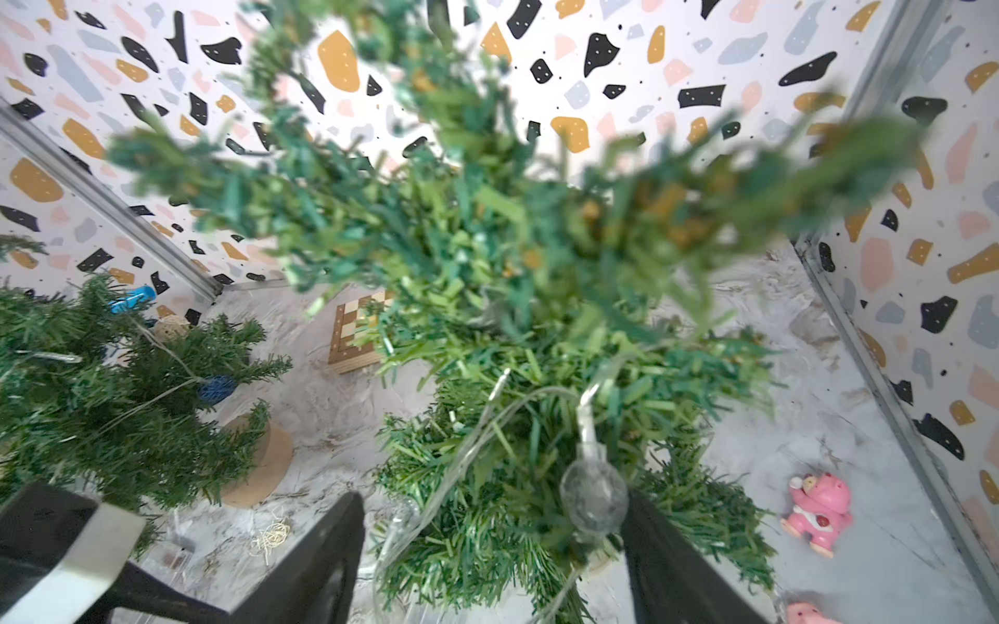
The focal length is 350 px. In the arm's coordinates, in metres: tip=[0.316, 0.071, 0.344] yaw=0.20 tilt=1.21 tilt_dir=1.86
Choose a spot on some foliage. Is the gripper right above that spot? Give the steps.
Foliage: pixel (157, 456)
Spot straight below the gripper: (576, 607)
Gap right in the picture: about -0.381 m
Gap up in the picture: about 0.103 m
Picture right, in the arm's axes = (cos(yaw), sin(yaw)) = (cos(0.20), sin(0.20)) = (0.980, 0.199)
Picture up, in the arm's axes = (-sin(yaw), cos(yaw)) = (-0.199, 0.980)
Move = gap right * picture right + gap up * picture up = -0.381 * (0.980, 0.199) + 0.103 * (-0.199, 0.980) = (-0.394, 0.025) m
Goal = tip + move = (0.316, 0.071) + (-0.394, 0.025) = (-0.078, 0.096) m
Distance to move = sqrt((-0.394)^2 + 0.025^2) = 0.395 m
Lined up (within 0.02 m)? 0.395 >= 0.02, so no
